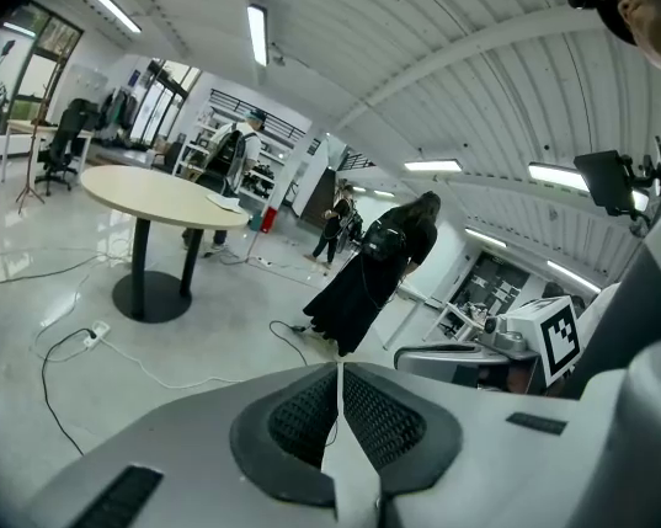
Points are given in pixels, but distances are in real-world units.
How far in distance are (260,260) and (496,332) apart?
8.575 ft

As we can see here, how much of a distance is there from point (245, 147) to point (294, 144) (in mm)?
2290

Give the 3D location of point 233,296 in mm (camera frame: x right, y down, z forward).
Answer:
(-873, 281, 1562)

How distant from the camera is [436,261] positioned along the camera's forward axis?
485.8 cm

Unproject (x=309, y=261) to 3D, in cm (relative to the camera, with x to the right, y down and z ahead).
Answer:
(-39.7, -4.8, 351.8)

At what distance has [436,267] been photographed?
16.206ft

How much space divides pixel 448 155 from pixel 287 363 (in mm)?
3732

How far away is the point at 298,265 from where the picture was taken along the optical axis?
3056 millimetres

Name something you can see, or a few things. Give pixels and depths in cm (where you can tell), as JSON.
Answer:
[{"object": "table", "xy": [147, 195]}, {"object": "slippers", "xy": [225, 204], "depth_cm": 107.7}]

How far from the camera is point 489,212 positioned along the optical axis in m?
3.32

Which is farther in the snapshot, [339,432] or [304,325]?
[304,325]

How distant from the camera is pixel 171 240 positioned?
5.833 ft

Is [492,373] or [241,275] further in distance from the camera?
[241,275]

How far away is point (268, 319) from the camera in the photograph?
5.063 ft

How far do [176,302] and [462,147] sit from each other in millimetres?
3815

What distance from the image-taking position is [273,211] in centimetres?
369.6

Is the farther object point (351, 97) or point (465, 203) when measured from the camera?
point (465, 203)

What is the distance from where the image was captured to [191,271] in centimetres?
118.0
